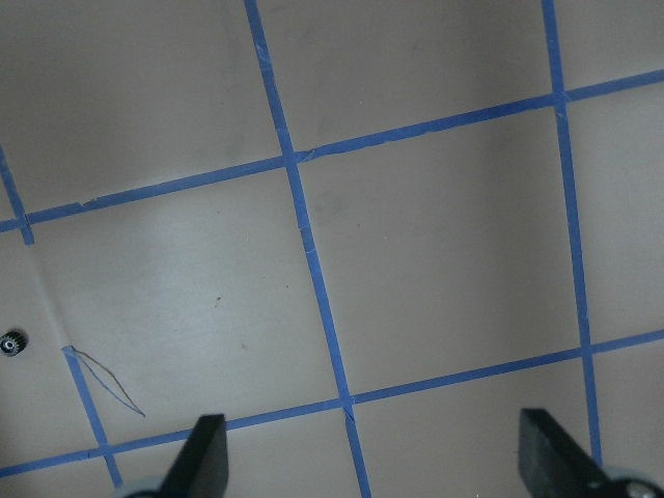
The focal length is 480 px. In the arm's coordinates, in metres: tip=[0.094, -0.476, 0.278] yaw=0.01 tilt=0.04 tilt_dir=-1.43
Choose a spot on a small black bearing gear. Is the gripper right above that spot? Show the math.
Small black bearing gear: at (15, 341)
Where the gripper would land: (346, 264)
Gap right in the image ≈ -0.312 m
Gap up in the image ≈ -0.066 m
Image right, in the arm's axes = (cos(yaw), sin(yaw)) = (cos(0.01), sin(0.01)) = (1.000, 0.010)
Image up, in the arm's axes = (-sin(yaw), cos(yaw)) = (-0.010, 1.000)
Move = gap right × image right + gap up × image up = -0.312 × (1.000, 0.010) + (-0.066) × (-0.010, 1.000) = (-0.311, -0.069) m
Target = tip + move = (0.094, -0.476) + (-0.311, -0.069) = (-0.217, -0.545) m
Distance to move = √((-0.311)² + (-0.069)²) = 0.319 m
Lined up (within 0.02 m)? 0.319 ≥ 0.02, so no
